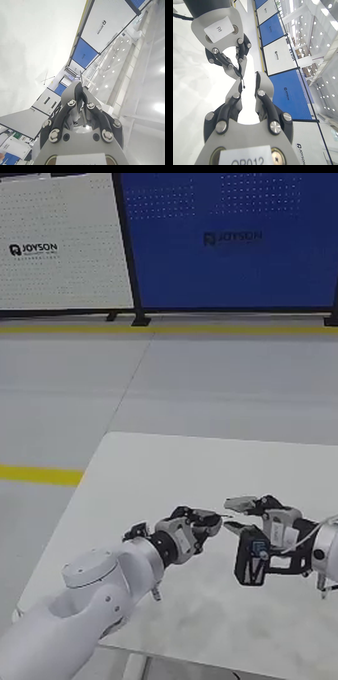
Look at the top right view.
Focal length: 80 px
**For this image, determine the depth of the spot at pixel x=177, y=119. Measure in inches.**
Its depth is about 6.7 inches.

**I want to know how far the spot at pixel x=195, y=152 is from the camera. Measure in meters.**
The camera is 0.190 meters from the spot at pixel x=195, y=152.

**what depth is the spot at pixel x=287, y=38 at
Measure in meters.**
2.449 meters.

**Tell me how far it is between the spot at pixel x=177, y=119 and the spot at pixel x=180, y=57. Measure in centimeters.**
The distance is about 18.1 centimeters.

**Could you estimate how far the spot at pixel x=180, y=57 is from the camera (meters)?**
Around 0.196 meters.

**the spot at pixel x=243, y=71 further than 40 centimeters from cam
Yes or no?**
No

